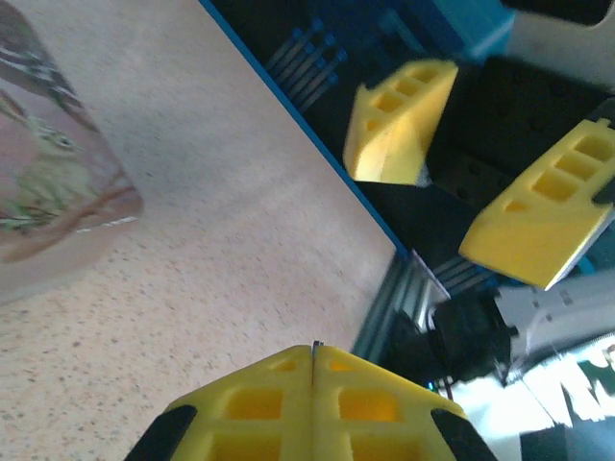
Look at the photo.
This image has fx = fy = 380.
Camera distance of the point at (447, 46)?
624 mm.
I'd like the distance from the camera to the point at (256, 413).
73 mm.
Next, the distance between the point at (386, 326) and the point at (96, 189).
426 mm.
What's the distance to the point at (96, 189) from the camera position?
217 mm.
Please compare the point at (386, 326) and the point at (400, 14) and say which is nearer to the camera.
The point at (386, 326).
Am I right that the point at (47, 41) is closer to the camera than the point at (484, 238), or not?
No.
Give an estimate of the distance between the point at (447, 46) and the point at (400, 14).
98 mm.
